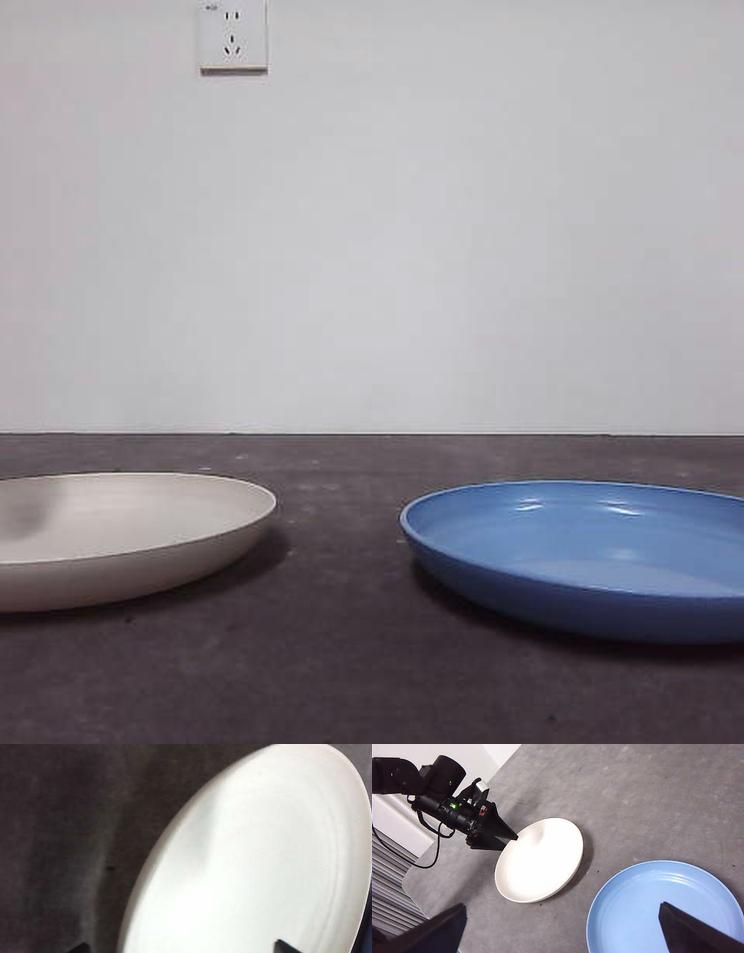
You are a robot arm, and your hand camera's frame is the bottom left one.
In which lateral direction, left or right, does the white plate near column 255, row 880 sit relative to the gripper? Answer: To grasp the white plate near column 255, row 880, the jaws have to slide right.
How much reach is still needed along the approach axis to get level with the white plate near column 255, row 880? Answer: Along the tool axis, the white plate near column 255, row 880 sits beyond the tool tip by 7.7 cm.
